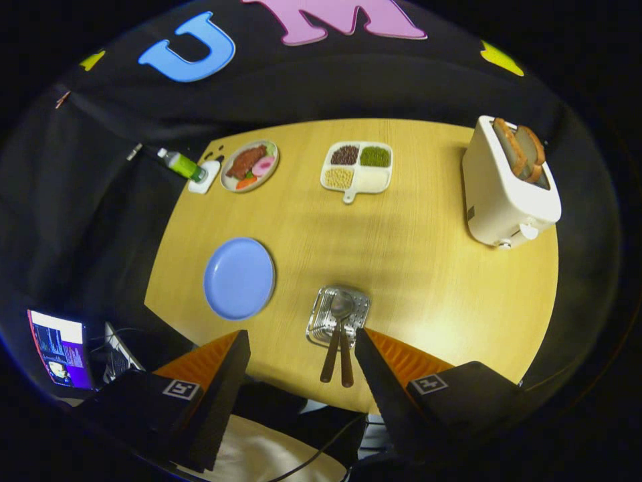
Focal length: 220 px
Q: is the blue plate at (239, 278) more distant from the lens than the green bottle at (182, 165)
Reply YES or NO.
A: NO
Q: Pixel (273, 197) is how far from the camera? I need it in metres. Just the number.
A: 0.523
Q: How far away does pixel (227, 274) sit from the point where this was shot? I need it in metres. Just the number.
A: 0.481
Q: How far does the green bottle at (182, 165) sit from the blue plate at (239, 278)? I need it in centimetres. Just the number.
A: 47.1
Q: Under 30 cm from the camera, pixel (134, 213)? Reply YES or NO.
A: NO
